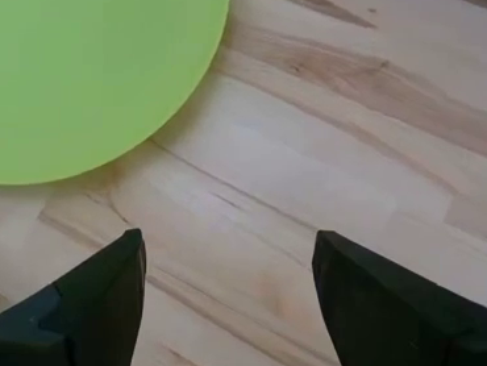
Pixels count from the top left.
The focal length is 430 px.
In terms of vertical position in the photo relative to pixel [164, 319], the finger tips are further up.
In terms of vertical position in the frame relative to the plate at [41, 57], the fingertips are further down.
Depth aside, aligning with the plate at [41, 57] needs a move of 12 centimetres left and 3 centimetres up.
